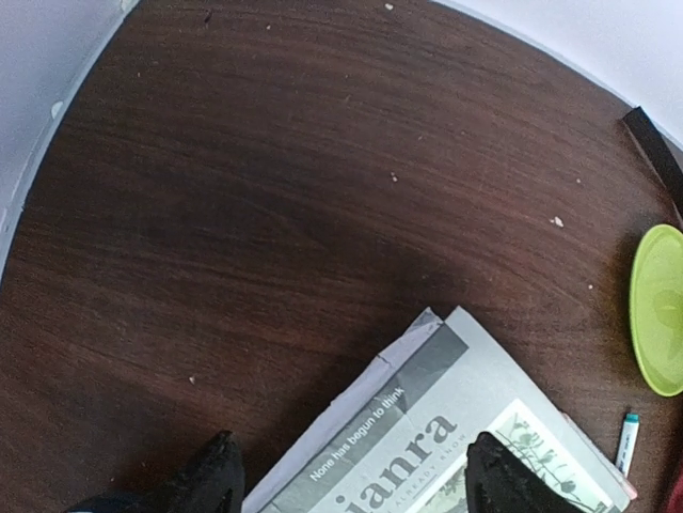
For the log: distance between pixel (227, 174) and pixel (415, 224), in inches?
4.5 inches
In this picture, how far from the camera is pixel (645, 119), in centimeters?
25.3 centimeters
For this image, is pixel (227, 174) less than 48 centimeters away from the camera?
Yes
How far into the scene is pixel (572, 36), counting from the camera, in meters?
0.254 meters
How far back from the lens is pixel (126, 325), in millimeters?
172 millimeters
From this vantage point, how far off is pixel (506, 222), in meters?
0.221 meters
